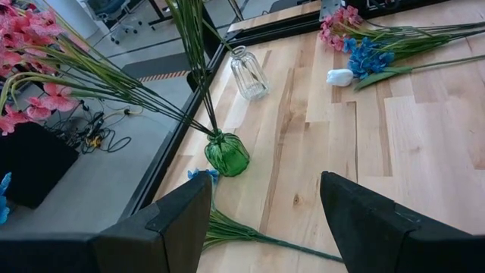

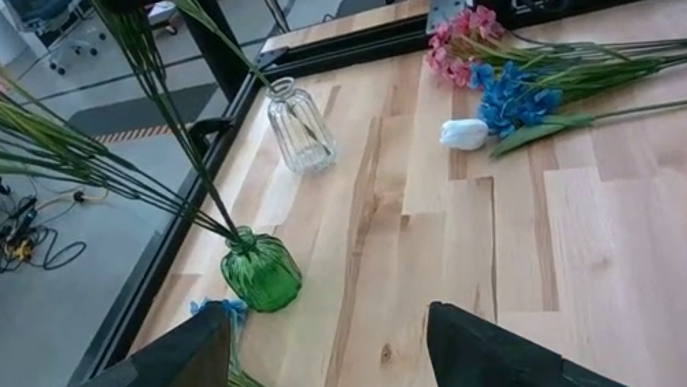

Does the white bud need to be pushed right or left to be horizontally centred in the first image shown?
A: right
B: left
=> B
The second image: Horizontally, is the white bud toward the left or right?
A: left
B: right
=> B
